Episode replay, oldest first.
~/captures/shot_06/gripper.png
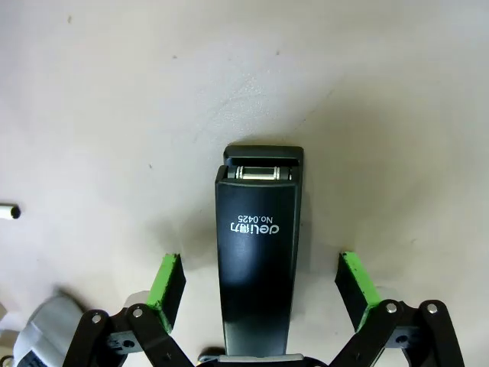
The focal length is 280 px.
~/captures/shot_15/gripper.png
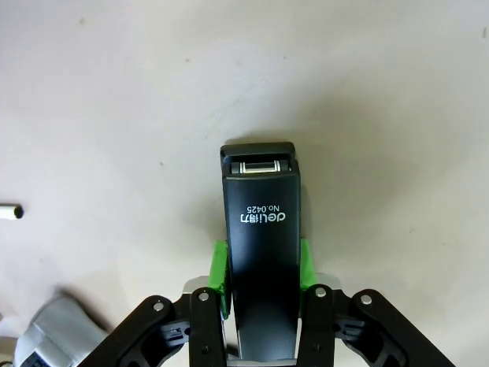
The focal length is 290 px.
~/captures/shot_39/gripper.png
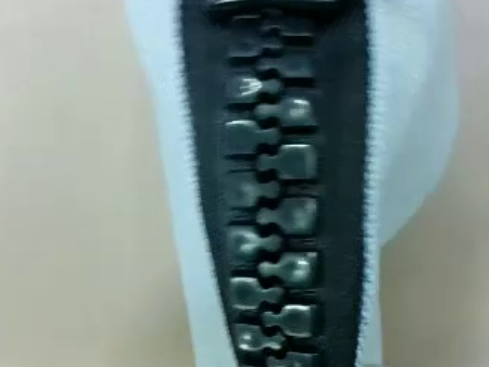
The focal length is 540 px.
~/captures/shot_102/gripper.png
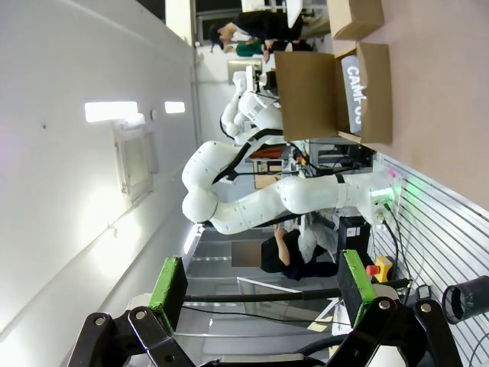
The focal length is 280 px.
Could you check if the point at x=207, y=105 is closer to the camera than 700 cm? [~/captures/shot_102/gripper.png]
yep
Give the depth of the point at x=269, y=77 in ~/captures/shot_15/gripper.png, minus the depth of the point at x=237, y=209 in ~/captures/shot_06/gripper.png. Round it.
2 cm
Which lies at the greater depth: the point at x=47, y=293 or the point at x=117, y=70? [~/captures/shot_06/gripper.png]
the point at x=47, y=293
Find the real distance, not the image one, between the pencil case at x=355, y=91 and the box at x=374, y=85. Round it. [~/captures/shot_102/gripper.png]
8 cm
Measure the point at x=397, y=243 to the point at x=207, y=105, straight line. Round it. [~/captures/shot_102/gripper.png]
522 cm
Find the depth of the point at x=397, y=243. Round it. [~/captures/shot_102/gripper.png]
81 cm
